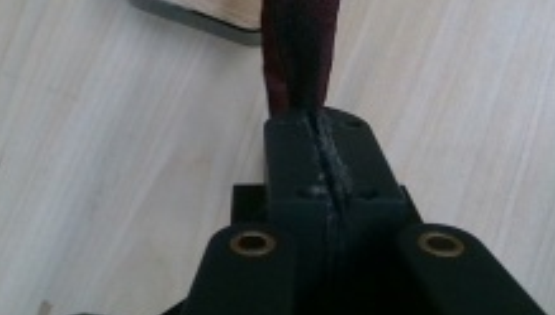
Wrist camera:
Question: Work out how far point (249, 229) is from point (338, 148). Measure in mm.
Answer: 32 millimeters

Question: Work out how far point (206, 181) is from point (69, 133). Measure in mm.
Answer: 79 millimeters

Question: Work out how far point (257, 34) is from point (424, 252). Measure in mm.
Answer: 211 millimeters

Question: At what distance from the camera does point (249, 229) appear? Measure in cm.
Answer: 7.9 centimeters

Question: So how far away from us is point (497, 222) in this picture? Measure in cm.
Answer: 29.1 centimeters

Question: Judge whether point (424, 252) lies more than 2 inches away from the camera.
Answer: yes

